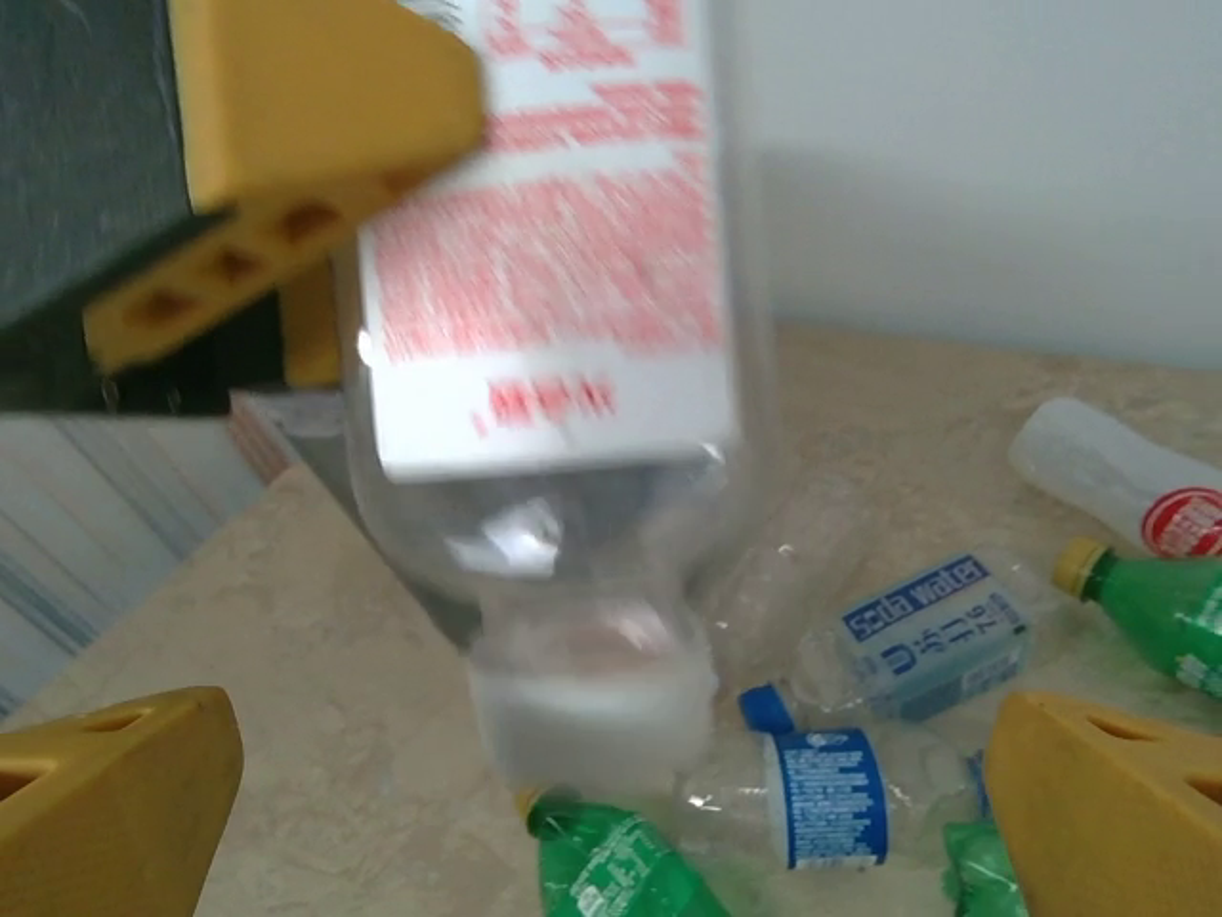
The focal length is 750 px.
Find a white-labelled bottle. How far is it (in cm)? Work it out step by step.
Pixel: (1148, 491)
Edge pixels: (1105, 522), (1146, 440)
Apparent size = √((1146 − 1105)² + (522 − 440)²) = 92 px
Actual size ≈ 5.1 cm
Depth = focal length × actual size / apparent size = 750 × 5.1 / 92 = 41.6 cm
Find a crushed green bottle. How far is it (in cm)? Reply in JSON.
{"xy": [1165, 602], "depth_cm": 34.7}
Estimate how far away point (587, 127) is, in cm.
10.4
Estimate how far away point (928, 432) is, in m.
0.537
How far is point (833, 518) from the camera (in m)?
0.434
